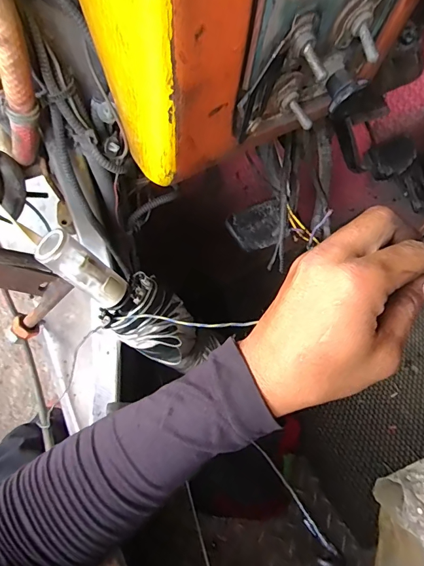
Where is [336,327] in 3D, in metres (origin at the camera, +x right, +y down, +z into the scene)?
(0.065, 0.023, 0.203)

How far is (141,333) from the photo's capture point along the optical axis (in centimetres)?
38.0

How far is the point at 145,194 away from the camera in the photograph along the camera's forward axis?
0.444 metres

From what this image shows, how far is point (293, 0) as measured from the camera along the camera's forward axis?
0.174 m

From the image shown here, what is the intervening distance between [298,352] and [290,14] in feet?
0.545

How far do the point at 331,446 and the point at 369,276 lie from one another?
418 millimetres

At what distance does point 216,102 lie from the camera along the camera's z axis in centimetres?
20.5

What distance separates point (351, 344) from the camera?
0.204 metres

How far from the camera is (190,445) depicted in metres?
0.239

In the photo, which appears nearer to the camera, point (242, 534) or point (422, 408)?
point (242, 534)

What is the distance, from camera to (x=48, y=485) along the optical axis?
10.09 inches

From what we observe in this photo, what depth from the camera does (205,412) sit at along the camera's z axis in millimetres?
233

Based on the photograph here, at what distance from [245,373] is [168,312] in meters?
0.177

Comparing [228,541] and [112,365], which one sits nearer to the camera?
[112,365]

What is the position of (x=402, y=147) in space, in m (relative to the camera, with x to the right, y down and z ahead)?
(0.300, -0.214, 0.615)

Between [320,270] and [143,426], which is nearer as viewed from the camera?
[320,270]

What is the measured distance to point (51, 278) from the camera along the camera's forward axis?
0.470 meters

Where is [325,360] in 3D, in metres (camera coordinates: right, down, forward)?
(0.061, 0.042, 0.209)

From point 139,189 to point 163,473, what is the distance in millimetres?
292

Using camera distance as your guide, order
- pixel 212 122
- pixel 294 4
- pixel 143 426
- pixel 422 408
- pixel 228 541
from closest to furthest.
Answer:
pixel 294 4
pixel 212 122
pixel 143 426
pixel 228 541
pixel 422 408

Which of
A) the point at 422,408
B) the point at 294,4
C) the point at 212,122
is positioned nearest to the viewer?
the point at 294,4

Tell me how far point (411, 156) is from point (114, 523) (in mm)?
640

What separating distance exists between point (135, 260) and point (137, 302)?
7.7 centimetres
